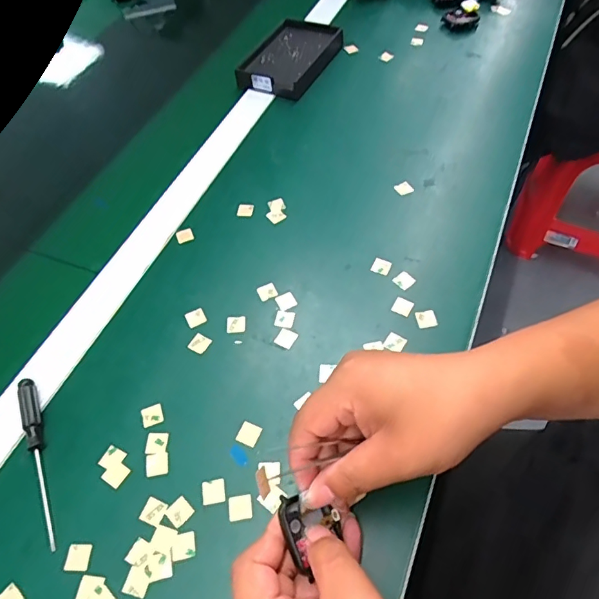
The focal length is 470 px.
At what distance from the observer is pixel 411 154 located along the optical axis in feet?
1.67

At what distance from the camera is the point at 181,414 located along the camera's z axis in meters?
0.37

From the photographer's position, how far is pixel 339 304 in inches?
16.43

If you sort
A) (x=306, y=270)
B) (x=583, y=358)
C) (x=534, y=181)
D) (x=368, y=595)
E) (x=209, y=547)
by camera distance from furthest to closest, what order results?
(x=534, y=181)
(x=306, y=270)
(x=209, y=547)
(x=583, y=358)
(x=368, y=595)

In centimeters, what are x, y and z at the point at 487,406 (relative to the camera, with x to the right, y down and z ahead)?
(10.4, 5.9, 26.3)

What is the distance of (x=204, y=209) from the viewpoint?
49.1cm

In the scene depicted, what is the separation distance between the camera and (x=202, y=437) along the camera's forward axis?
357 millimetres

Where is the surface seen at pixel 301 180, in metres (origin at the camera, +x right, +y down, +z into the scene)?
(0.002, -0.126, 0.503)

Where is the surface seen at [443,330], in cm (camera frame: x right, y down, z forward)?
(12.0, 2.6, 39.5)

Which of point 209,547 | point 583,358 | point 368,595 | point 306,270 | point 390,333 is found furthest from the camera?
point 306,270

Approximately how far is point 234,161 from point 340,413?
36.1 centimetres

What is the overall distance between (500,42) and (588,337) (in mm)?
514

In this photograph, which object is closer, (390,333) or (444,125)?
(390,333)

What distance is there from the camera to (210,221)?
1.581 ft

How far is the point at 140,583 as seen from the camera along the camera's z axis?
30.6 cm

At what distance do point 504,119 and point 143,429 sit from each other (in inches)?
20.58

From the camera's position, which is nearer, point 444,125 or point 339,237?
point 339,237

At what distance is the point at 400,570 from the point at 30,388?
1.052ft

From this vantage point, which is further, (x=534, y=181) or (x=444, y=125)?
(x=534, y=181)

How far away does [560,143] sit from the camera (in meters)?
0.96

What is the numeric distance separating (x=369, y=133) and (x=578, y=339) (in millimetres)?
342

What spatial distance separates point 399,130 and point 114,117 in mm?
1813

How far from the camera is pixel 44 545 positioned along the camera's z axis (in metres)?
0.32
